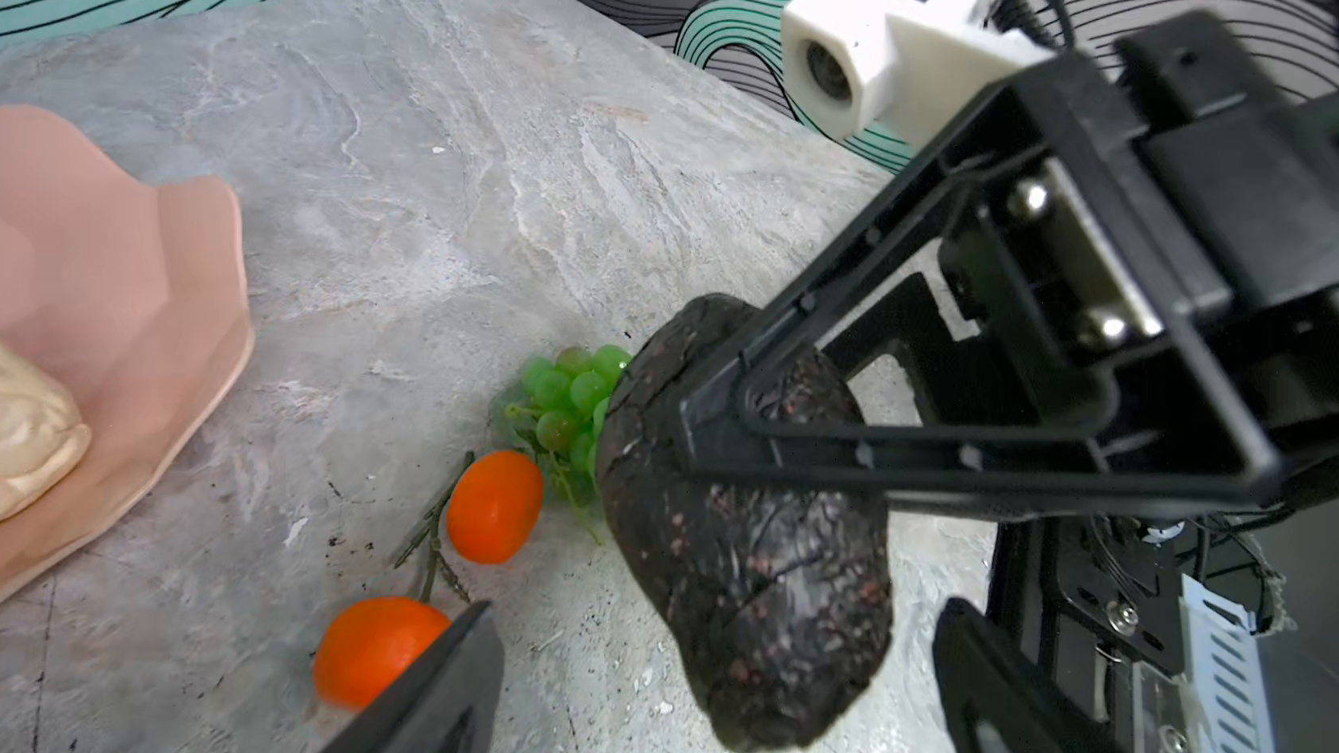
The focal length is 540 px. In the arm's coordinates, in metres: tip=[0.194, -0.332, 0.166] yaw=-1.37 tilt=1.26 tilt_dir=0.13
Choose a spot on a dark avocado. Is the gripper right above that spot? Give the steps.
Dark avocado: pixel (752, 548)
Where the gripper would land: (713, 624)
Offset right in the picture ~ 0.003 m
Offset up in the picture ~ 0.005 m
Picture right, in the arm's axes = (cos(yaw), sin(yaw)) = (cos(-1.37), sin(-1.37)) = (0.199, -0.980)
Picture up, in the arm's axes = (-sin(yaw), cos(yaw)) = (0.980, 0.199)
Move = offset right * picture right + offset up * picture up = 0.003 * (0.199, -0.980) + 0.005 * (0.980, 0.199) = (0.005, -0.002) m
Goal = tip + move = (0.194, -0.332) + (0.005, -0.002) = (0.199, -0.334) m
Length of the move = sqrt(0.005**2 + (-0.002)**2) = 0.005 m
Lined up (within 0.02 m)? 0.005 < 0.02, so yes
